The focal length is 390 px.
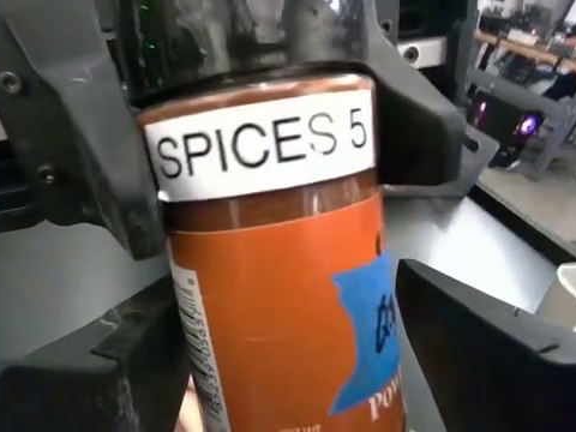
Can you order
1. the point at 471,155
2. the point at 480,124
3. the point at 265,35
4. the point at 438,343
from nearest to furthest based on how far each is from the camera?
1. the point at 265,35
2. the point at 438,343
3. the point at 471,155
4. the point at 480,124

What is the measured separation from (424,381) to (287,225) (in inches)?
11.03

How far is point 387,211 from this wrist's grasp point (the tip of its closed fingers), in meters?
0.41

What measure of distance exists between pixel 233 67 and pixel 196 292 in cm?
3.9

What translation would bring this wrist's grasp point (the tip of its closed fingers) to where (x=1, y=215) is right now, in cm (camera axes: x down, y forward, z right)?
(-1.7, 0.5, -9.4)

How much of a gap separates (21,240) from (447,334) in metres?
0.37

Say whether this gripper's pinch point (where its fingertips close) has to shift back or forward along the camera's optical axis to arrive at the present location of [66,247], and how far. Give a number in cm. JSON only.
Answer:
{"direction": "forward", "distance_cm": 22.5}

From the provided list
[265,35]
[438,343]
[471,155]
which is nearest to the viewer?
[265,35]

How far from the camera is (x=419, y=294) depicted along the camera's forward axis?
94mm

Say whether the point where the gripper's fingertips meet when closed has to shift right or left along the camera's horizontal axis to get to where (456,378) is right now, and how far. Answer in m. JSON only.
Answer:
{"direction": "right", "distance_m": 0.028}

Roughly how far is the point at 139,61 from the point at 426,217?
482 mm

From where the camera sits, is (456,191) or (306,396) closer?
(306,396)

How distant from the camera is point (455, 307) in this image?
3.17 inches

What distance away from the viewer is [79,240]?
0.35 meters

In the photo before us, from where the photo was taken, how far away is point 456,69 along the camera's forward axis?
14.1cm

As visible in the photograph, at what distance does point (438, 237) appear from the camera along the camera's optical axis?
0.47m

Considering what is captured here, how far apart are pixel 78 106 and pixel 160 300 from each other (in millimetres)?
40

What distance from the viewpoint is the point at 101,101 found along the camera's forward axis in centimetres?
6.8

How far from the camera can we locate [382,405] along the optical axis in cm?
7.6

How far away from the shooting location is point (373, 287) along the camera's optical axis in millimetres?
71

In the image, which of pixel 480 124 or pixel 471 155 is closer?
pixel 471 155

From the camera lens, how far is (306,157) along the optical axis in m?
0.06

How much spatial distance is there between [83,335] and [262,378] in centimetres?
3.1

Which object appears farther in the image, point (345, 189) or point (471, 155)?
point (471, 155)

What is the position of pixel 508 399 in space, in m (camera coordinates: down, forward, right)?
(0.031, 0.067, 0.037)

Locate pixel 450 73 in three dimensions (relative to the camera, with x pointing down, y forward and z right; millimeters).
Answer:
(-52, 144, 59)

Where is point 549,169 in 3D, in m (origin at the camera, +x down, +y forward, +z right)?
(-0.384, 3.288, 2.160)
